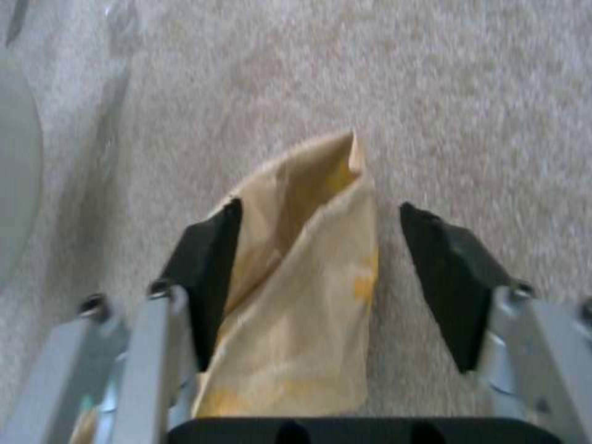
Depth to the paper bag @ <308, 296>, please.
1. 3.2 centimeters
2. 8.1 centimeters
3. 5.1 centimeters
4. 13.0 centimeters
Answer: 4
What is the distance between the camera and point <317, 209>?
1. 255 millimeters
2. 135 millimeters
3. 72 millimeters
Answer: 2
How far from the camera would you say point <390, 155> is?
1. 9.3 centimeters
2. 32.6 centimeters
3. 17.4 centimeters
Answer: 3
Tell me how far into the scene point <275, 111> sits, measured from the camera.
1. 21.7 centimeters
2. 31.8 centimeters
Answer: 1
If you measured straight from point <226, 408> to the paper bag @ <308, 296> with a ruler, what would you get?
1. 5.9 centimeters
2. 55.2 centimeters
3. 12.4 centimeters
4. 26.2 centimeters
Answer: 1
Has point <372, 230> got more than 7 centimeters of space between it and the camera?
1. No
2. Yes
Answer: 2
